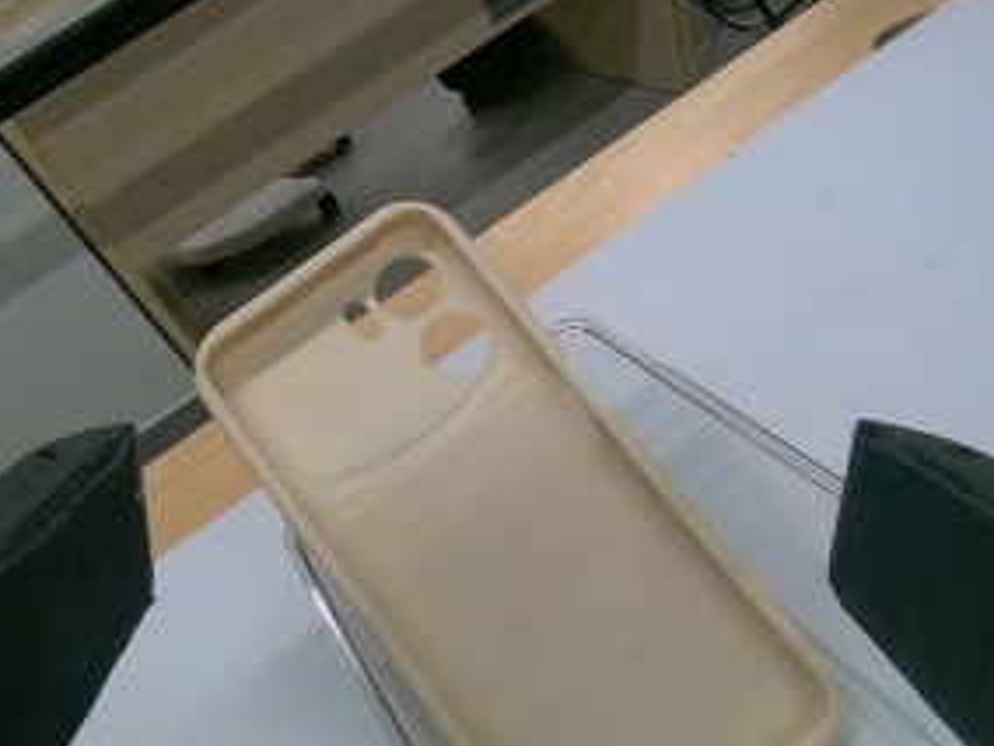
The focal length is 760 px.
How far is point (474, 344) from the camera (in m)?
0.21
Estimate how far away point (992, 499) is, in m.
0.07
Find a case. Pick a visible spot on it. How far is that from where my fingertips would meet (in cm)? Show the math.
Where the fingertips would meet: pixel (472, 459), depth ≈ 11.4 cm
Case: pixel (621, 681), depth ≈ 18.2 cm
Forward = object depth - fingertip depth = 18.2 - 11.4 = 6.8 cm
Right of the fingertips ≈ 4.2 cm
Down from the fingertips ≈ 5.8 cm
Total distance = sqrt(forward^2 + right^2 + down^2) = sqrt(6.8^2 + 4.2^2 + 5.8^2) = 9.9 cm
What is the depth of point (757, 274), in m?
0.30
